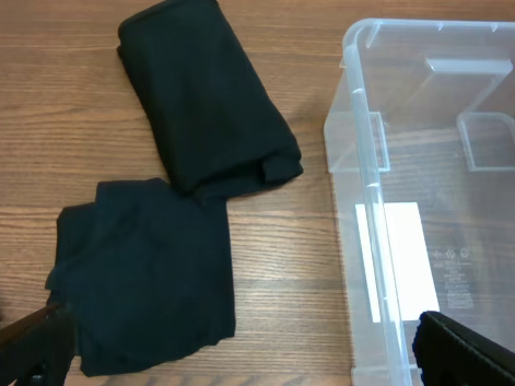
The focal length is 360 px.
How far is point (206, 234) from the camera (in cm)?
34.5
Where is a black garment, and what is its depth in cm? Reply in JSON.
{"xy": [229, 151], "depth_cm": 33.9}
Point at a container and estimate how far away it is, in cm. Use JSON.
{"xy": [459, 119], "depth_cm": 43.0}
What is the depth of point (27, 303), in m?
0.342
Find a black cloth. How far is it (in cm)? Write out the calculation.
Position in the image: (141, 275)
Opposite edges: (131, 182), (147, 367)
Apparent size = √((147 − 131)² + (367 − 182)²) = 186 px
Physical size ≈ 17.2 cm
Distance from the camera = focal length × physical size / apparent size = 360 × 17.2 / 186 = 33.3 cm
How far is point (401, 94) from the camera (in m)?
0.382
